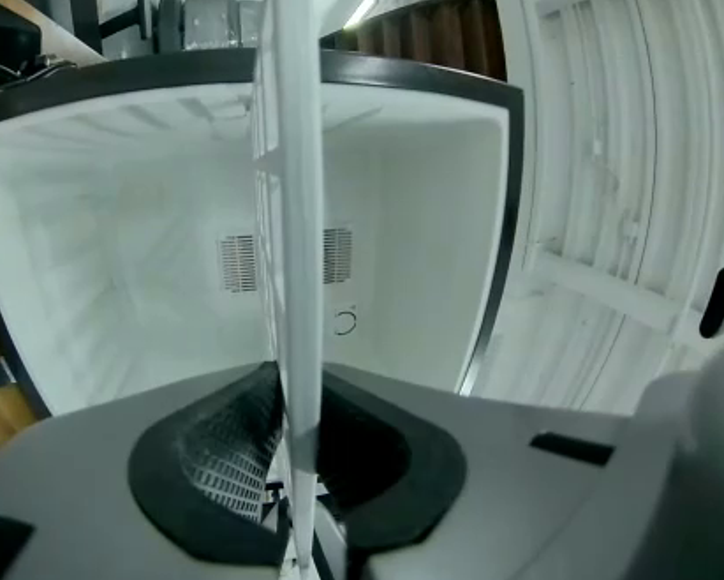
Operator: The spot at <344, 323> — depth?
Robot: 46.3 cm
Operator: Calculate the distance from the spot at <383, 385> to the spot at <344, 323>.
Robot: 37.1 cm
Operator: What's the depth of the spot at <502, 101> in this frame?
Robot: 17.8 cm
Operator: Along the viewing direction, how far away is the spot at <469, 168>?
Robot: 21.9 cm
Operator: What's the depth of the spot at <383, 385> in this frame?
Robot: 9.4 cm
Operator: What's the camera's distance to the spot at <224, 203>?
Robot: 28.6 cm
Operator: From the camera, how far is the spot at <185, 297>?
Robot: 31.8 cm
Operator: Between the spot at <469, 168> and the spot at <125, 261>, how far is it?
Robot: 40.4 cm
